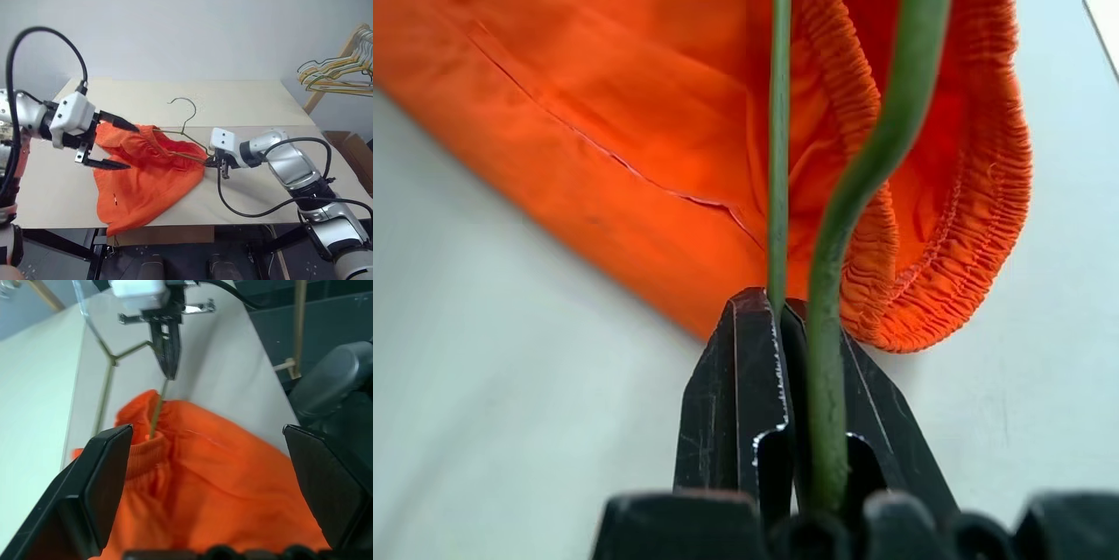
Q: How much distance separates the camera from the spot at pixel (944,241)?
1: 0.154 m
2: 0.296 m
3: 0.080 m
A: 1: 0.154 m
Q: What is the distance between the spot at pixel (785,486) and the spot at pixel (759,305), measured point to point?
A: 0.030 m
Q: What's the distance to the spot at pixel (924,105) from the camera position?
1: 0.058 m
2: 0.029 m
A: 1: 0.058 m
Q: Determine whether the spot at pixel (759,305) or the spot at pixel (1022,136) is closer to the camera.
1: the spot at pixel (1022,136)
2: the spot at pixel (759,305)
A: 2: the spot at pixel (759,305)
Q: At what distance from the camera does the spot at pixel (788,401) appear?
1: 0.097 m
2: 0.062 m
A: 2: 0.062 m
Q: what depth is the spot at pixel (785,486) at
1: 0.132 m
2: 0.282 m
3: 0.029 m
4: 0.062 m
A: 4: 0.062 m
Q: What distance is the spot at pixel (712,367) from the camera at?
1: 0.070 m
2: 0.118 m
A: 1: 0.070 m
